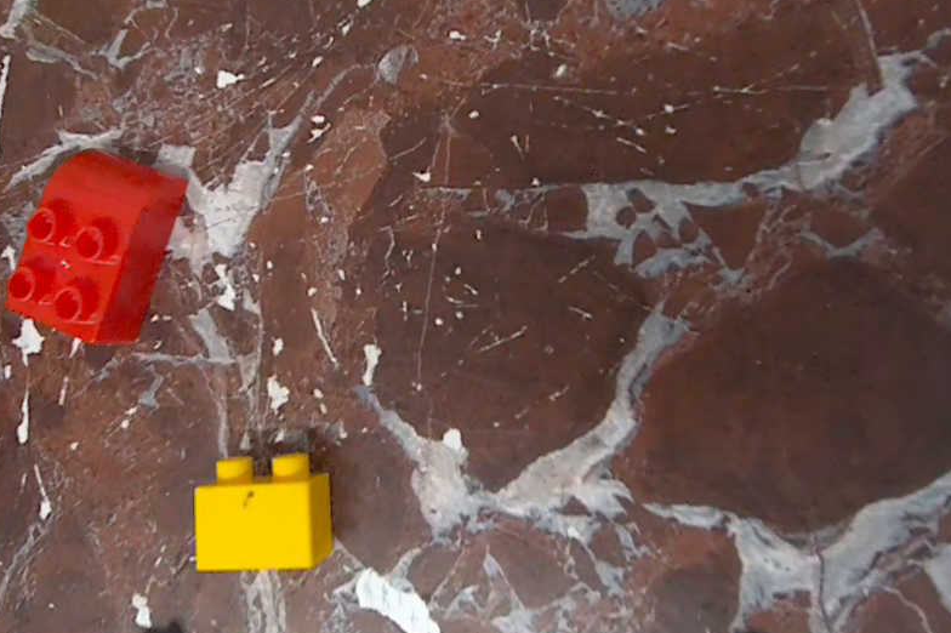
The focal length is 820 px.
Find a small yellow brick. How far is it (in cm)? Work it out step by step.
Location: (262, 514)
Edges: (195, 511), (330, 511)
Apparent size = 330 − 195 = 135 px
True size ≈ 3.5 cm
Depth = focal length × true size / apparent size = 820 × 3.5 / 135 = 21.3 cm
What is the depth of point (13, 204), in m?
0.256
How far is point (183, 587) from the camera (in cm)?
22.5
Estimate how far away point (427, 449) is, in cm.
21.5
